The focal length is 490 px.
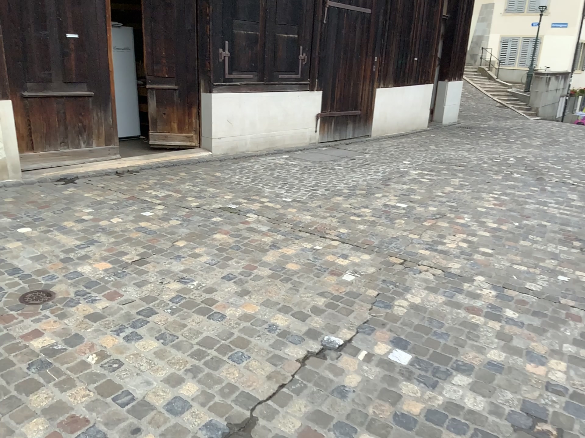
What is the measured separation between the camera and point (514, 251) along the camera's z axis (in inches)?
149

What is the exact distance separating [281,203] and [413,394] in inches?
112

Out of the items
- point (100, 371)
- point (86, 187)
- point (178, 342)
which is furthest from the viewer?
point (86, 187)

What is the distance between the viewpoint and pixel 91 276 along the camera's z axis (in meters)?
3.01

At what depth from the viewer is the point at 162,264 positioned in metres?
3.23

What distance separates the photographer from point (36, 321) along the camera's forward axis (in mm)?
2486

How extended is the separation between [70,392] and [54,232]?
1907 millimetres

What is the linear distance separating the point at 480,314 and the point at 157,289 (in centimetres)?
187

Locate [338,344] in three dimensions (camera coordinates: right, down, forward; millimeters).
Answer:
(253, 627, 2451)

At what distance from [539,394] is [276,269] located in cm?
168

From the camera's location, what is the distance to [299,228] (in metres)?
4.07

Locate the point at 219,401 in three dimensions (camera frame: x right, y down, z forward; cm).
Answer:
(-28, 75, 203)

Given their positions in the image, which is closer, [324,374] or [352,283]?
[324,374]

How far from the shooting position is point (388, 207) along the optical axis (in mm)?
4781

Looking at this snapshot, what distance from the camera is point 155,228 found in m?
3.87

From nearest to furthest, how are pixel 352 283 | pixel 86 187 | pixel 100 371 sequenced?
pixel 100 371 → pixel 352 283 → pixel 86 187

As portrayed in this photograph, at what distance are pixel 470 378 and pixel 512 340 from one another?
47cm

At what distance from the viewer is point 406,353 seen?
2.40 metres

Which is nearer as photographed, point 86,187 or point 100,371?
point 100,371

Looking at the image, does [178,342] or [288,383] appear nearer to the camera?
[288,383]

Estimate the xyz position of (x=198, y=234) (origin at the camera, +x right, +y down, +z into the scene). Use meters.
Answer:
(-0.68, 0.12, 3.78)

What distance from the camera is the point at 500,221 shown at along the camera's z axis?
4.50 metres

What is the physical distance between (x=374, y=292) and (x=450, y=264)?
78 cm
